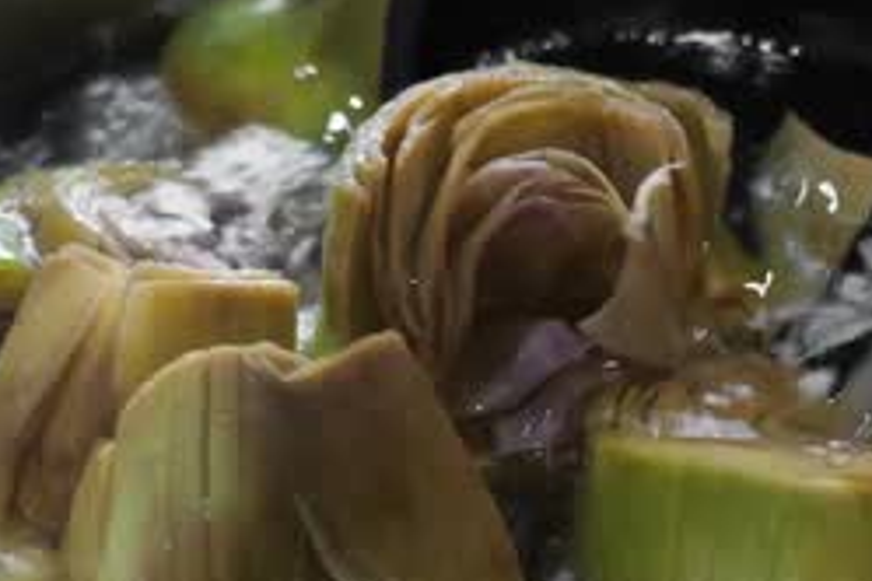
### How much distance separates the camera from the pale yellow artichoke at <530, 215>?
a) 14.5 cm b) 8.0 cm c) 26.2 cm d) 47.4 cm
d) 47.4 cm

